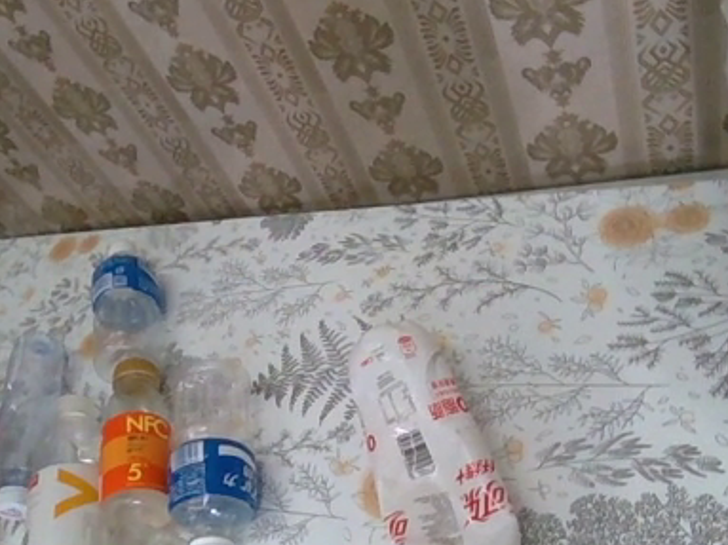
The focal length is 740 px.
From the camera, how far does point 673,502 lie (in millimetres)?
450

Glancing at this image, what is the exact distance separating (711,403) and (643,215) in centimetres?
16.5

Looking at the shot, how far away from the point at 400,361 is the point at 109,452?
0.779ft

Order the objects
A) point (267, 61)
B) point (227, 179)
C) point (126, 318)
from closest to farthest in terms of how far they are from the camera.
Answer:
point (267, 61) < point (126, 318) < point (227, 179)

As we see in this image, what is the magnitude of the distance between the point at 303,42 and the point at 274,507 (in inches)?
14.17

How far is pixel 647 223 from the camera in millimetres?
583

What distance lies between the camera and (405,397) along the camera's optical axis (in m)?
0.510

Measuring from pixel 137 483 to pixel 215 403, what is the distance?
88mm

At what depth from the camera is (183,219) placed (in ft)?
2.661

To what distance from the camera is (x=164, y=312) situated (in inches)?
27.88

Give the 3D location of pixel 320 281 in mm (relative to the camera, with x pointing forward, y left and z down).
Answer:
(666, 40, 9)

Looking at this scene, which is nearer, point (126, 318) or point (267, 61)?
point (267, 61)

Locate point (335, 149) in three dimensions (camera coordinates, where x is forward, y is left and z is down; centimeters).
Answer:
(68.0, 2.7, -11.0)

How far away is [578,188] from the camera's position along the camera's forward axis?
634mm

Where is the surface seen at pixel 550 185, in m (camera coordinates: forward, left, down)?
(0.664, -0.158, -0.074)

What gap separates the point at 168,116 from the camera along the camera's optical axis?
690 millimetres

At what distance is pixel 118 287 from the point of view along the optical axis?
67.2 cm

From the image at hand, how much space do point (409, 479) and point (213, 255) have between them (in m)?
0.350

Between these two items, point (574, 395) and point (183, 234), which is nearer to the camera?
point (574, 395)

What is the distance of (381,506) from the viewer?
1.590 ft

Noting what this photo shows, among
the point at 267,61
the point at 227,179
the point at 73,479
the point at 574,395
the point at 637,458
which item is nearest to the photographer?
the point at 637,458

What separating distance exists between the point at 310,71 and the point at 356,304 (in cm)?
19.5

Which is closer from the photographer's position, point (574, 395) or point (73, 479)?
point (574, 395)
